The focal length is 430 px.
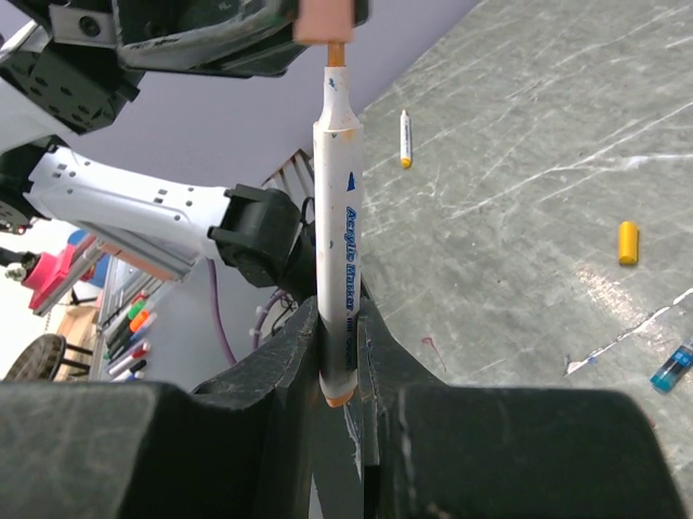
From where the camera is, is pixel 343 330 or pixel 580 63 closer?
pixel 343 330

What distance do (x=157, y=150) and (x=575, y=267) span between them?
1.974 feet

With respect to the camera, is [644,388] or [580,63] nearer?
[644,388]

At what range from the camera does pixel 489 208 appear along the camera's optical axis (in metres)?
0.422

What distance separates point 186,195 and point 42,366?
146.4cm

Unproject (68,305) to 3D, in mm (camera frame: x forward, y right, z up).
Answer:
(2224, -1509, -255)

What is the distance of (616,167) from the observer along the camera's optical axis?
1.179 ft

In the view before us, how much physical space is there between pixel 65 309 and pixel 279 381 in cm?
263.2

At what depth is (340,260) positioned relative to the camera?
0.114m

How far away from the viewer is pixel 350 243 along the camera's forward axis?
112 millimetres

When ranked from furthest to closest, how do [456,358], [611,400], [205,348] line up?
[205,348] → [456,358] → [611,400]

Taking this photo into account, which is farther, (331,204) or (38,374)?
(38,374)

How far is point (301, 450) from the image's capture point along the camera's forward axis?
89 mm

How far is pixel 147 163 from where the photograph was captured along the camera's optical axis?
0.663 m

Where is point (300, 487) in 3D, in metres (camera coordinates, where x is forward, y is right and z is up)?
(0.088, -0.011, -0.048)

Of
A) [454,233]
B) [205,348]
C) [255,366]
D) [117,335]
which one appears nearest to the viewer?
[255,366]

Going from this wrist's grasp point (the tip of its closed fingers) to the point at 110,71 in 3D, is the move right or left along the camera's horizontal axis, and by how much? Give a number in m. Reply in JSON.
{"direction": "left", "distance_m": 0.133}

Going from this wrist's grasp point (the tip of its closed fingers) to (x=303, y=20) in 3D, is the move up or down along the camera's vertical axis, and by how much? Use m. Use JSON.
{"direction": "up", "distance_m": 0.068}

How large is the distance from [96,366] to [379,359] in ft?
2.919

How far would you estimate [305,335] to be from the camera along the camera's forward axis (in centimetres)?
10.6

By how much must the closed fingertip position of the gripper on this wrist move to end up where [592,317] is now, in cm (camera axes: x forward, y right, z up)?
(16.3, 18.1, -2.6)

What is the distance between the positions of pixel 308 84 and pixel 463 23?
9.71 inches

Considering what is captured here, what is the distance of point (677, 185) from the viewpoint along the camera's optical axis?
0.321 meters

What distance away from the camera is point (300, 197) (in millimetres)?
654

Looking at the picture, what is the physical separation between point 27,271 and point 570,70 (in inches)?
53.72

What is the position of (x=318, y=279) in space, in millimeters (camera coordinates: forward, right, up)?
(119, -10, -6)

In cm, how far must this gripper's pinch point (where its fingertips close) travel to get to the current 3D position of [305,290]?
32.9
